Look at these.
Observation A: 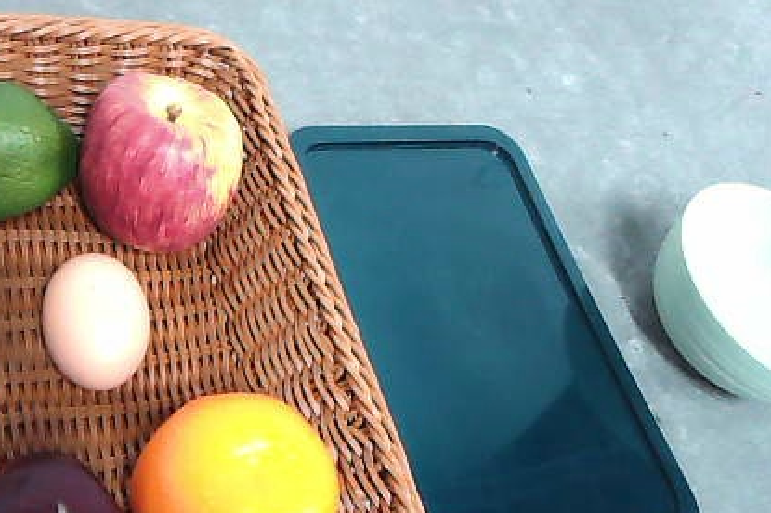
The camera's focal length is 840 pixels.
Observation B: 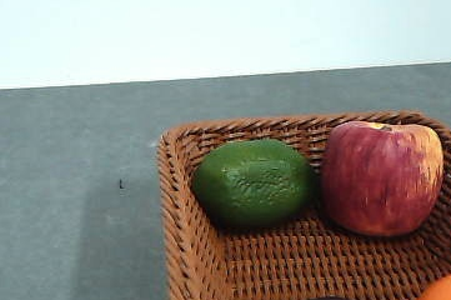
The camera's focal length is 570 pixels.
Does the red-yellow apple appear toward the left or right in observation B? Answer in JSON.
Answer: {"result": "right"}
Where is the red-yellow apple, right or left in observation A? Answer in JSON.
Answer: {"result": "left"}
